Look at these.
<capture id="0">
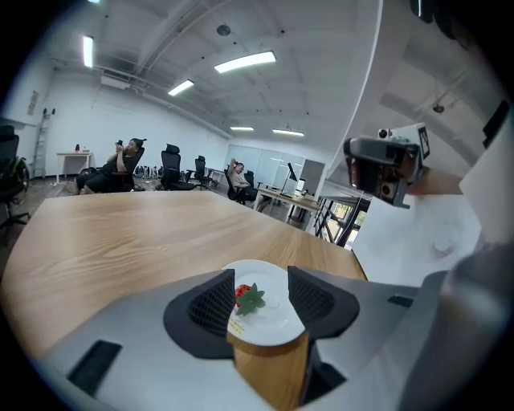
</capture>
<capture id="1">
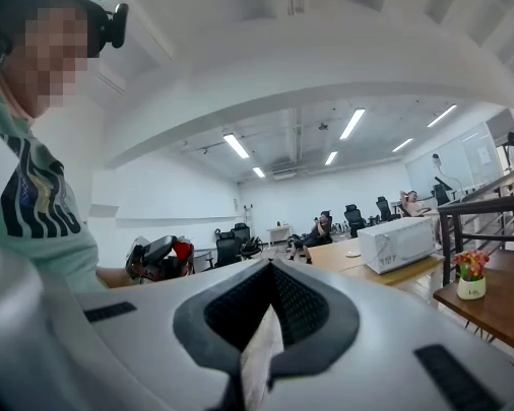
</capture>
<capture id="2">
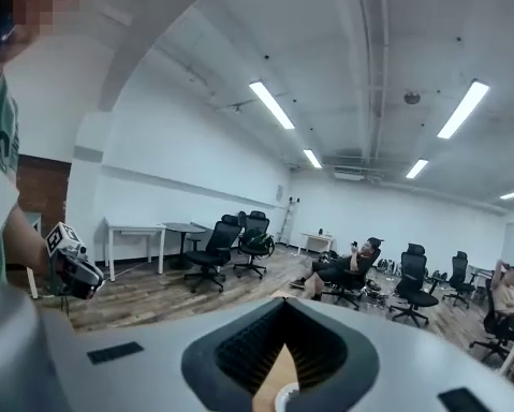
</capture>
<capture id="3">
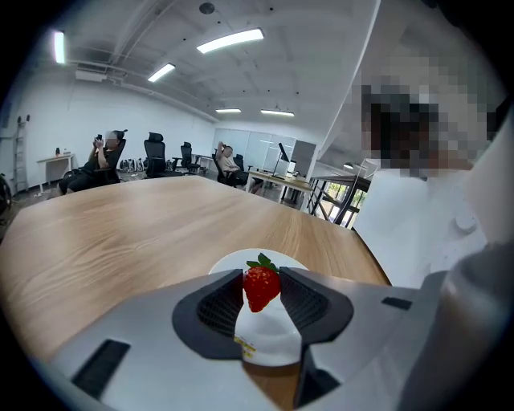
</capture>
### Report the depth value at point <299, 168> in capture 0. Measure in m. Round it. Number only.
5.1

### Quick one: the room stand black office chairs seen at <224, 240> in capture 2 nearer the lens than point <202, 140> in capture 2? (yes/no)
Yes

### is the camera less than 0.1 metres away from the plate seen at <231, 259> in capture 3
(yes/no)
No

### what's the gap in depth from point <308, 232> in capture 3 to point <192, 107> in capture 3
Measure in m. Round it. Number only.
3.6

